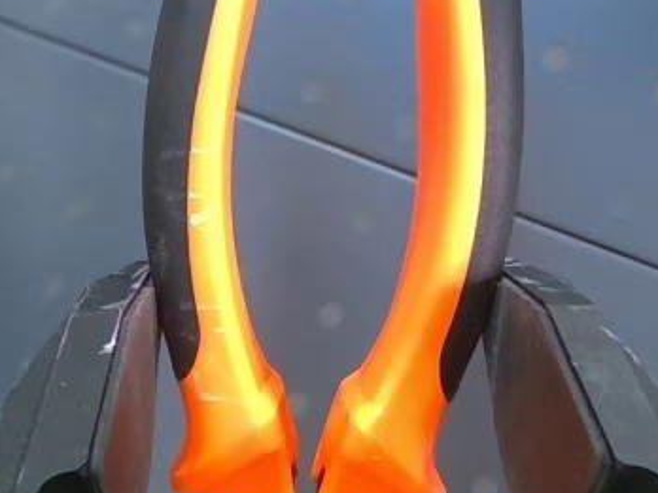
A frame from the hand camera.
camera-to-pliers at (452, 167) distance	4.8 inches
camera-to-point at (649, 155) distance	6.6 inches
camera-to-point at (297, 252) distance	7.4 inches
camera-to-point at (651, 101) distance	6.5 inches
